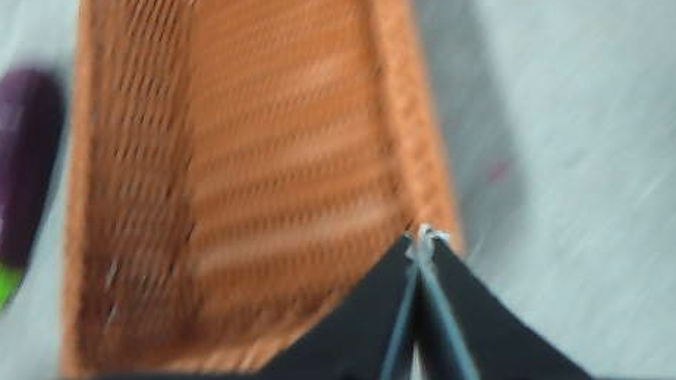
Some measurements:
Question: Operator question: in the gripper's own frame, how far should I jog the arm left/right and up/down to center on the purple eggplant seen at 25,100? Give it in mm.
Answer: left 257 millimeters / down 70 millimeters

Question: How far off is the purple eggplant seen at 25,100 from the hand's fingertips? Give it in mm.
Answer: 392 millimeters

